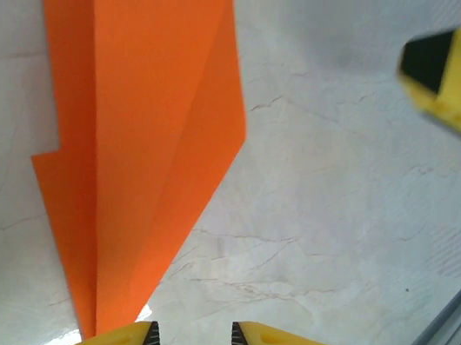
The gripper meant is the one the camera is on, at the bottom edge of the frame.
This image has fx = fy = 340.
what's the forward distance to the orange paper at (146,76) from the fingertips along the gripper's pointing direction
I'd say 83 mm.

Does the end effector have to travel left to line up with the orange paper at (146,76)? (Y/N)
Y

